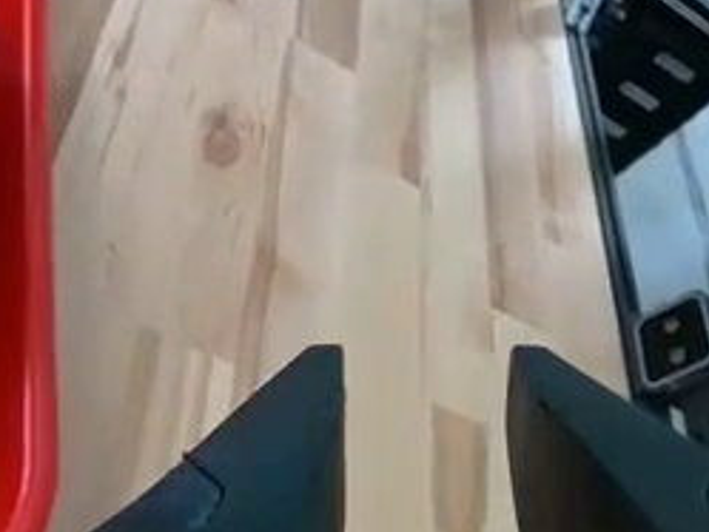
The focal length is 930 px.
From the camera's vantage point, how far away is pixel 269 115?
17.61 inches

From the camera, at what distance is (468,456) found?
40.1cm

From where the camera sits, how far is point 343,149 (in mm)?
468

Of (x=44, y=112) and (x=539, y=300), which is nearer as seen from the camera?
(x=44, y=112)

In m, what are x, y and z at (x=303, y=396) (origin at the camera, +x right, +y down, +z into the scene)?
(-0.005, 0.013, 0.091)

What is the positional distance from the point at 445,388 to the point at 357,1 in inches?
10.12

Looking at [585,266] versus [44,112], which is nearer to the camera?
[44,112]

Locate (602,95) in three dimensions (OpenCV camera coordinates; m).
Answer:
(0.238, -0.165, 0.882)

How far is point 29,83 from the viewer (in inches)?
13.47

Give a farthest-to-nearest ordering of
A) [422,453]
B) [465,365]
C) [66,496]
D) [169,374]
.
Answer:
[465,365] → [422,453] → [169,374] → [66,496]

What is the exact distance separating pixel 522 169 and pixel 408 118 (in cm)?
8.7

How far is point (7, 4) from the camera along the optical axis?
368 mm

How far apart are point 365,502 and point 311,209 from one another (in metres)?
0.14

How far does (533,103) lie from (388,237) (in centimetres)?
21.3

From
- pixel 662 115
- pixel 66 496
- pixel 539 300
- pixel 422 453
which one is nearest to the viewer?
pixel 66 496

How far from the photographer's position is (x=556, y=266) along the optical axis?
1.715 ft

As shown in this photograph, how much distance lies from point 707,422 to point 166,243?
28.6cm

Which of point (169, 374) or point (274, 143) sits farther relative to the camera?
point (274, 143)

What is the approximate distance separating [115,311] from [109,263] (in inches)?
0.81

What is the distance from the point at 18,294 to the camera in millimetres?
294

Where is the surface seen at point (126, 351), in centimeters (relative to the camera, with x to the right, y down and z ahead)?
(-8.1, 3.0, 33.1)

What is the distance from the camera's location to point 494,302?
46.9cm

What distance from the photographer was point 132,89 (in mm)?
403
